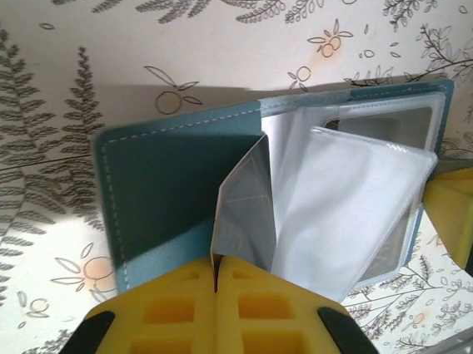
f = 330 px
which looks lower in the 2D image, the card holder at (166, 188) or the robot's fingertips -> The robot's fingertips
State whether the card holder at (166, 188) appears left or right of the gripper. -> Left
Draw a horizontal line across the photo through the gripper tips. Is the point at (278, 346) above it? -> No
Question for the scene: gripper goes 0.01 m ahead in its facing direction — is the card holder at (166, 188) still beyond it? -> Yes
